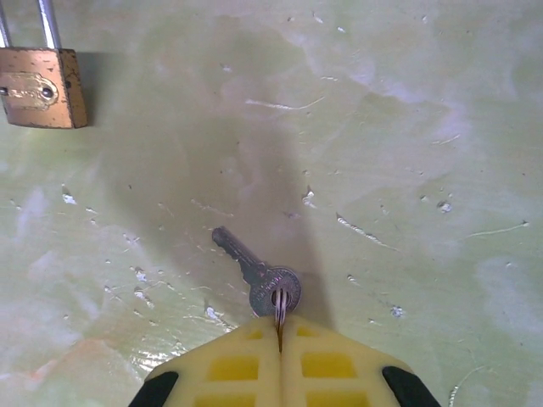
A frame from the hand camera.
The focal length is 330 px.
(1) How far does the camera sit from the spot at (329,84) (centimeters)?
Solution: Looks like 10.3 cm.
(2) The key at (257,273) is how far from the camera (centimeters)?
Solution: I'd say 10.0 cm.
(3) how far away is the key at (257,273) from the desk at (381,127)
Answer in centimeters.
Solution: Just about 5.7 cm.
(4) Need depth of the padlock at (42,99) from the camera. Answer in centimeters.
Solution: It's roughly 11.0 cm from the lens.
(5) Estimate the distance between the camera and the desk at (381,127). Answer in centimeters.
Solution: 9.8 cm, roughly.
